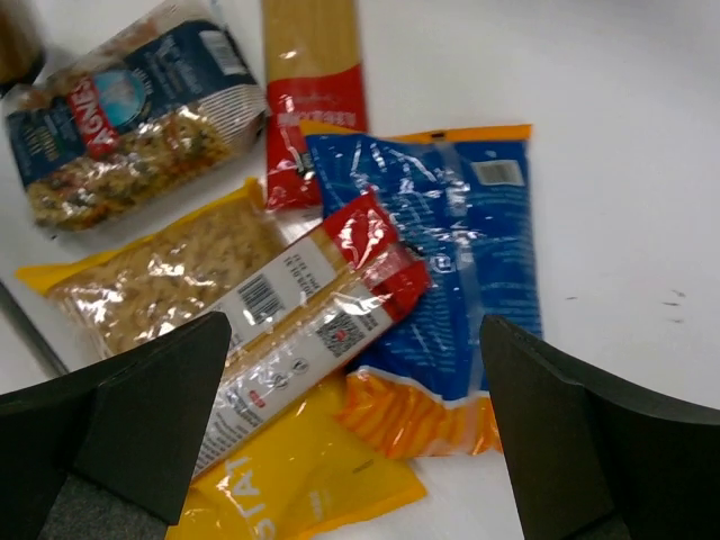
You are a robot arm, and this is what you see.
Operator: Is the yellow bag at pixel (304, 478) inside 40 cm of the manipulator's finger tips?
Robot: yes
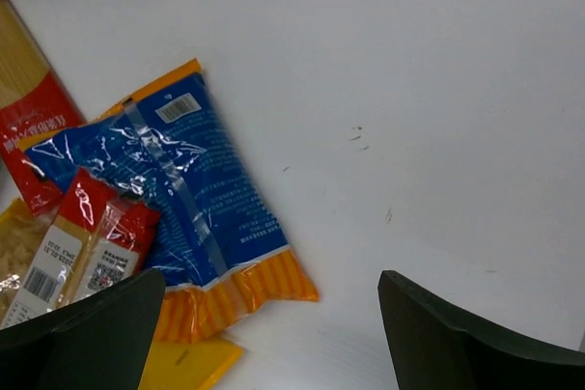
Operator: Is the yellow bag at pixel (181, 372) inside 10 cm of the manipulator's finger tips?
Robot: no
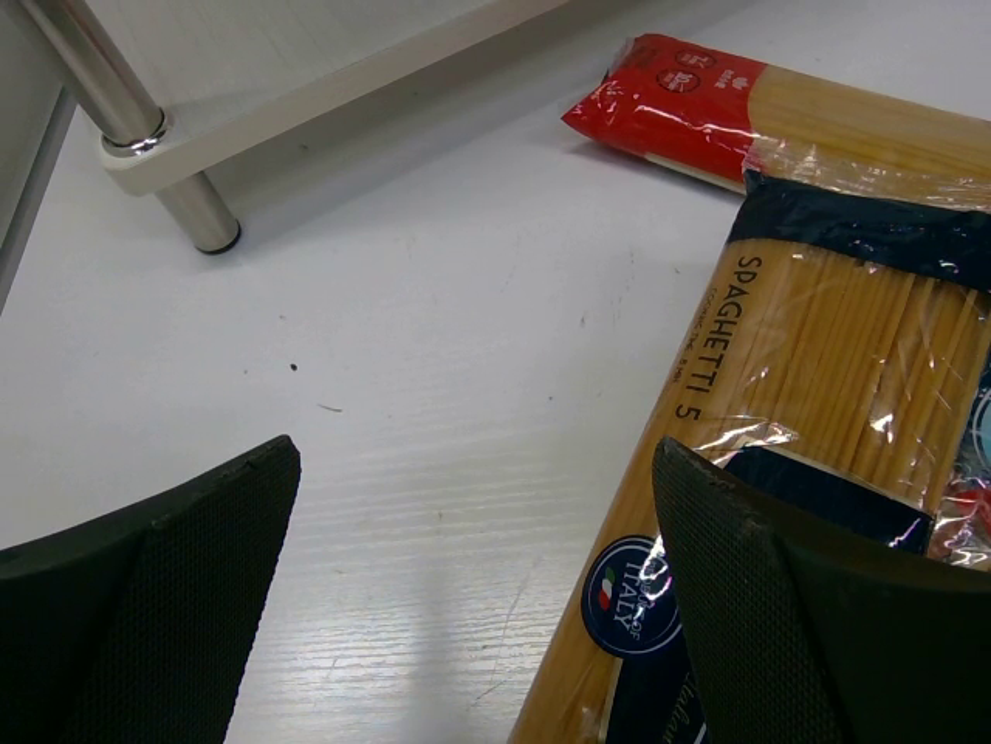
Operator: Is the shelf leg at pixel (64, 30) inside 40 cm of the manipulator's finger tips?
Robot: yes
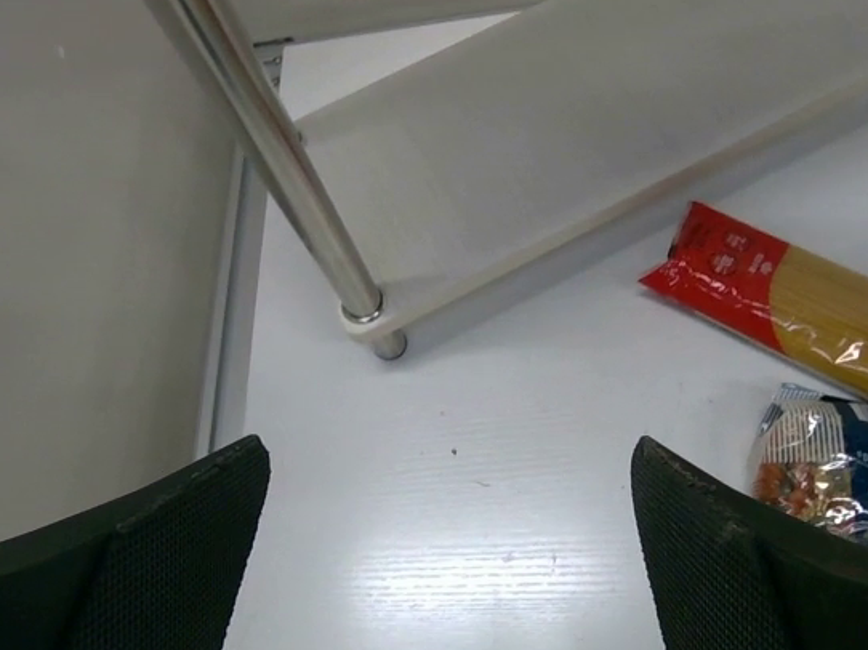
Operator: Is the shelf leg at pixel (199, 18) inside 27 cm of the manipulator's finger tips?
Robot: yes
